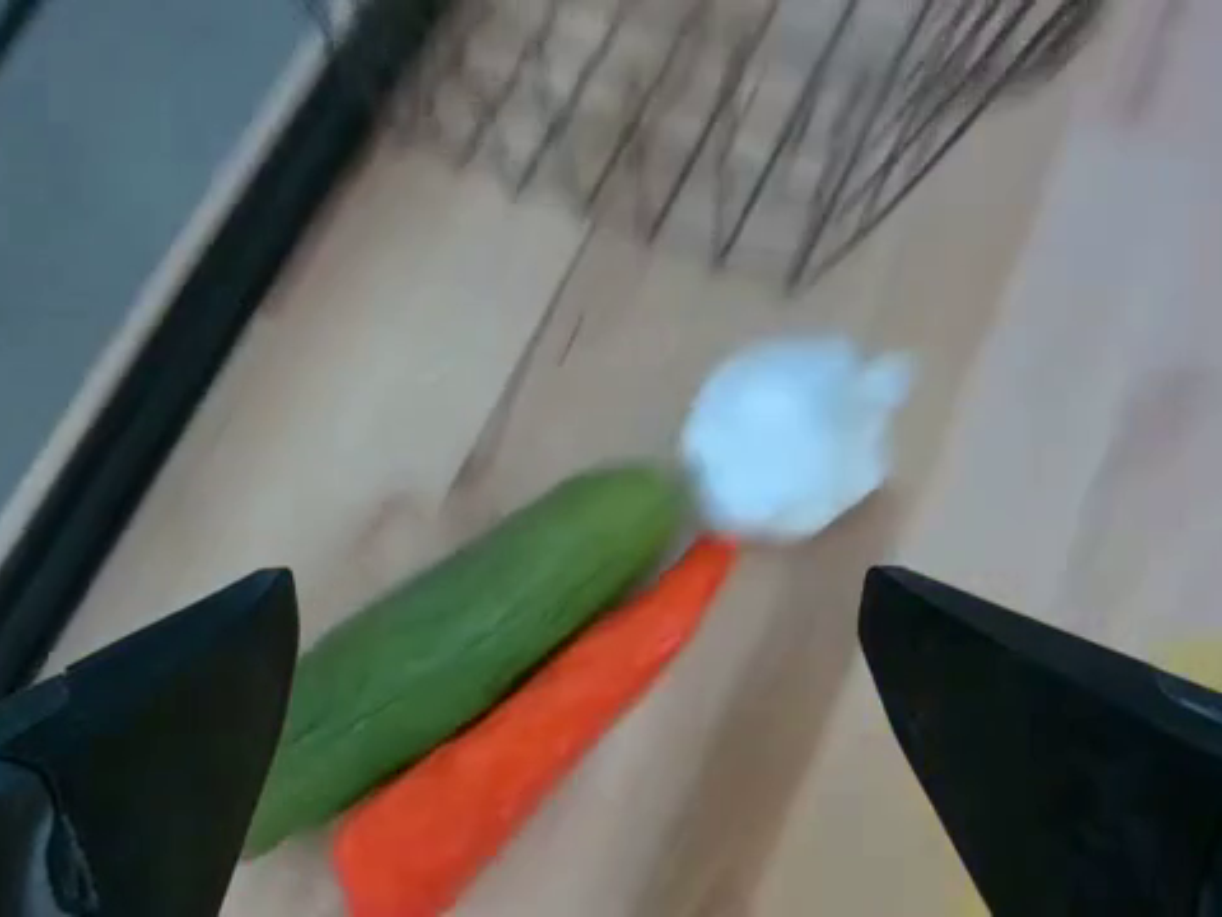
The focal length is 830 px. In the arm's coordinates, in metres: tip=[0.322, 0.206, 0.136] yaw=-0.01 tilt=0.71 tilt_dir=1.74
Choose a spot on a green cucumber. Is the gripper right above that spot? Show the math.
Green cucumber: at (413, 666)
Spot straight below the gripper: (610, 689)
Gap right in the image: about -0.051 m
Gap up in the image: about 0.005 m
Image right, in the arm's axes = (cos(yaw), sin(yaw)) = (cos(-0.01), sin(-0.01)) = (1.000, -0.010)
Image up, in the arm's axes = (-sin(yaw), cos(yaw)) = (0.010, 1.000)
Move = gap right * image right + gap up * image up = -0.051 * (1.000, -0.010) + 0.005 * (0.010, 1.000) = (-0.051, 0.006) m
Goal = tip + move = (0.322, 0.206) + (-0.051, 0.006) = (0.271, 0.212) m
Length of the move = sqrt((-0.051)^2 + 0.006^2) = 0.051 m
Lined up (within 0.02 m)? 0.051 >= 0.02, so no
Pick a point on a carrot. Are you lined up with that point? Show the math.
Carrot: at (426, 831)
Spot straight below the gripper: (610, 689)
Gap right in the image: about -0.048 m
Gap up in the image: about -0.035 m
Image right, in the arm's axes = (cos(yaw), sin(yaw)) = (cos(-0.01), sin(-0.01)) = (1.000, -0.010)
Image up, in the arm's axes = (-sin(yaw), cos(yaw)) = (0.010, 1.000)
Move = gap right * image right + gap up * image up = -0.048 * (1.000, -0.010) + (-0.035) * (0.010, 1.000) = (-0.048, -0.035) m
Goal = tip + move = (0.322, 0.206) + (-0.048, -0.035) = (0.274, 0.171) m
Length of the move = sqrt((-0.048)^2 + (-0.035)^2) = 0.059 m
Lined up (within 0.02 m)? 0.059 >= 0.02, so no
